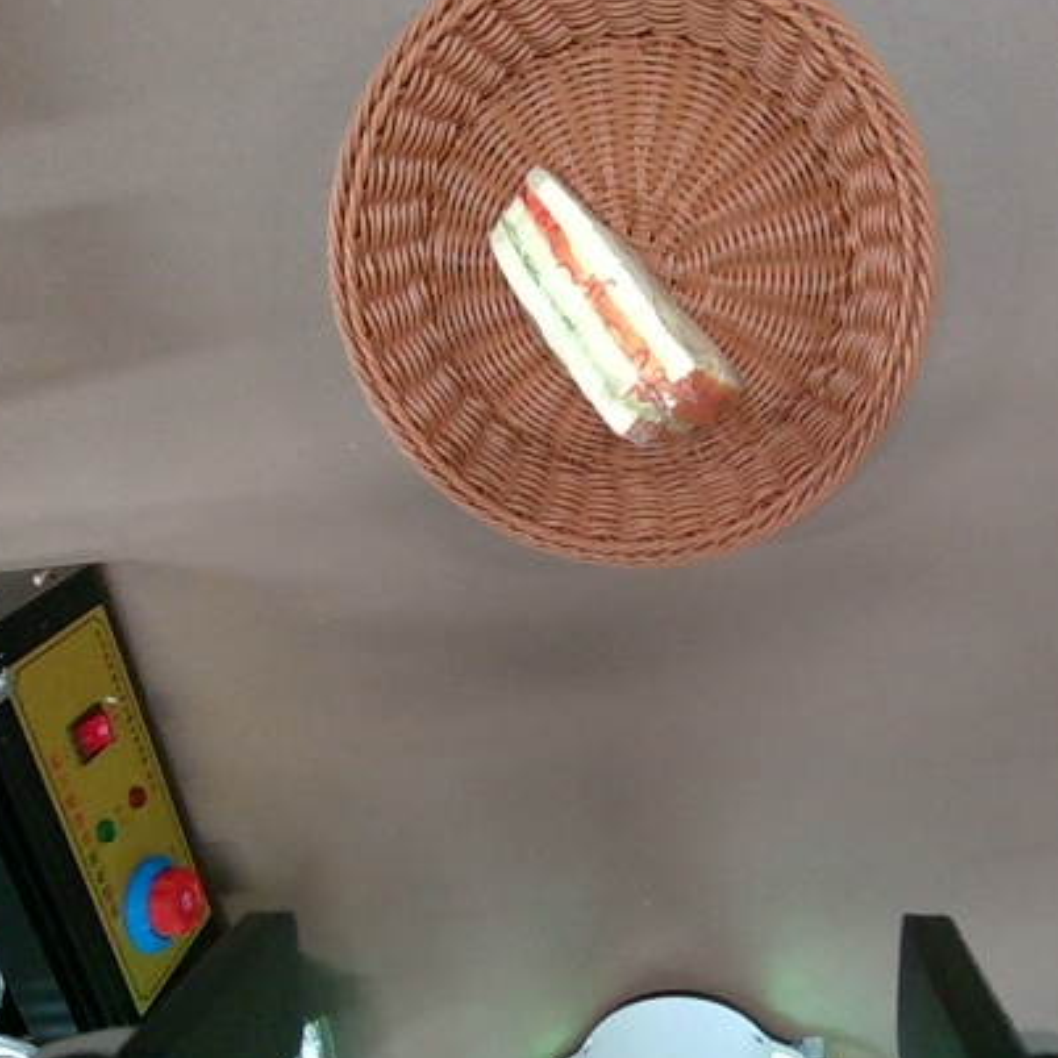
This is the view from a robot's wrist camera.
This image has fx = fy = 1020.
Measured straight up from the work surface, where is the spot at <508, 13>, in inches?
about 1.7 inches
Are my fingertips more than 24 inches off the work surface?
no
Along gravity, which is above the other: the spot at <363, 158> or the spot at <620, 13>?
the spot at <363, 158>
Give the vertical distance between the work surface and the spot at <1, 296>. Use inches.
about 0.0 inches
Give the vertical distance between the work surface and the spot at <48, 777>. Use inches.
about 4.3 inches
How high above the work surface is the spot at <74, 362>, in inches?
about 0.0 inches
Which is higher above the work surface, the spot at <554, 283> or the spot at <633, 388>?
the spot at <633, 388>
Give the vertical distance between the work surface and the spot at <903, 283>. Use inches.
about 2.3 inches
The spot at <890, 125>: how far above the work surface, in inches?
about 2.3 inches
